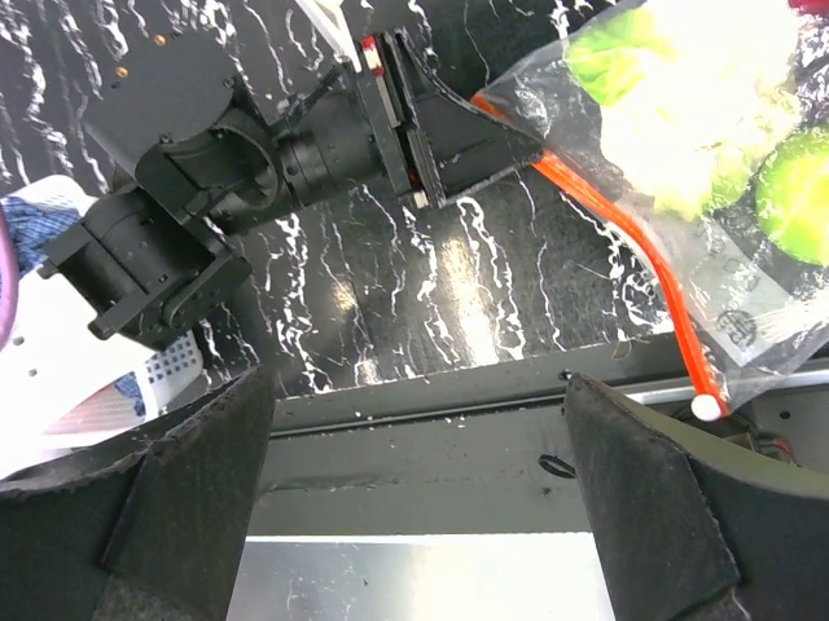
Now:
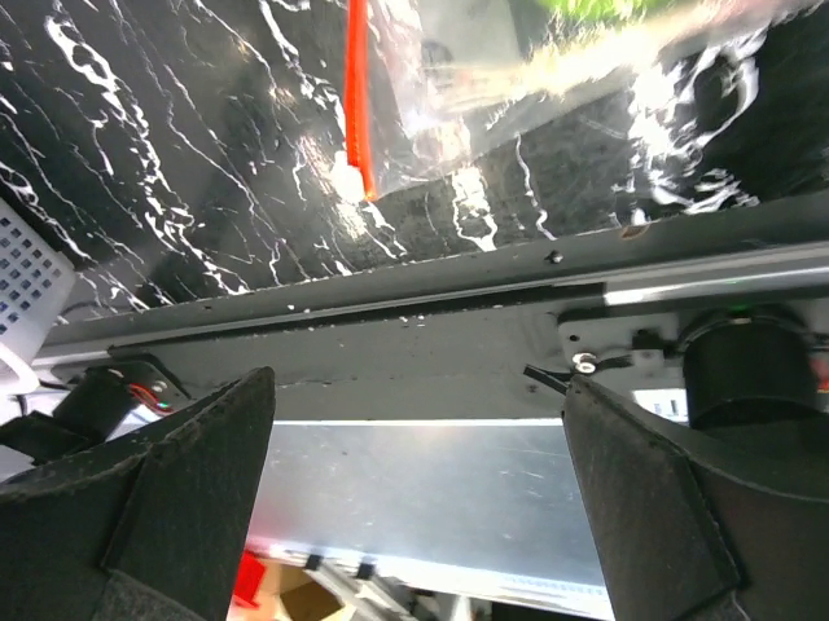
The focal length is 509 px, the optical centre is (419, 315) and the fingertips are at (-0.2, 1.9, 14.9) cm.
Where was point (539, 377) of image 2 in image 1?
[551, 461]
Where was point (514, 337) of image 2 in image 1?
[534, 439]
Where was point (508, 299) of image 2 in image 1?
[530, 404]
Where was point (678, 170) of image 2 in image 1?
[643, 300]
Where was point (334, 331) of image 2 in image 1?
[389, 431]
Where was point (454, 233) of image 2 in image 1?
[494, 344]
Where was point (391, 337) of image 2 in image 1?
[435, 437]
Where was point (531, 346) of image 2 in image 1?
[546, 448]
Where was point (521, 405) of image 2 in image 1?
[535, 511]
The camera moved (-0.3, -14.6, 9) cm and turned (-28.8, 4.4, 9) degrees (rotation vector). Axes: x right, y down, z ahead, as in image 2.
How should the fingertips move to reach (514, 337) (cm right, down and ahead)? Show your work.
In image 1: (534, 439)
Lens distortion: small
Without the rotation = (534, 439) rotated by (28.8, -4.4, -9) degrees = (492, 162)
Shift in y = 162 − 337 = -175 px
Pixels from centre = 162 − 315 = -153 px
Depth = (focal length × move down − pixels from centre × move ahead) ÷ shift = (509 × (-14.6) − (-153) × 9) ÷ (-175) = (-7431.4 − (-1377)) ÷ (-175) = -6054.4 ÷ (-175) = 34.6 cm
Right of the camera = (x − centre x) × depth ÷ focal length = (514 − 419) × 34.6 ÷ 509 = 6.5 cm
Down from the camera = (y − centre y) × depth ÷ focal length = (337 − 315) × 34.6 ÷ 509 = 1.5 cm
From the fingertips = (right, down, depth) − fingertips = (6.5, 1.5, 34.6) − (-0.2, 1.9, 14.9) = (6.7, -0.4, 19.7) cm
If I closed now, would that point be between the fingertips? no
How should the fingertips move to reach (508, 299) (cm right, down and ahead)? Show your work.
In image 1: (530, 404)
Lens distortion: small
Without the rotation = (530, 404) rotated by (28.8, -4.4, -9) degrees = (485, 126)
Shift in y = 126 − 299 = -173 px
Pixels from centre = 126 − 315 = -189 px
Depth = (focal length × move down − pixels from centre × move ahead) ÷ shift = (509 × (-14.6) − (-189) × 9) ÷ (-173) = (-7431.4 − (-1701)) ÷ (-173) = -5730.4 ÷ (-173) = 33.1 cm
Right of the camera = (x − centre x) × depth ÷ focal length = (508 − 419) × 33.1 ÷ 509 = 5.8 cm
Down from the camera = (y − centre y) × depth ÷ focal length = (299 − 315) × 33.1 ÷ 509 = -1.0 cm
From the fingertips = (right, down, depth) − fingertips = (5.8, -1.0, 33.1) − (-0.2, 1.9, 14.9) = (6.0, -2.9, 18.2) cm
If I closed now, would that point be between the fingertips? no
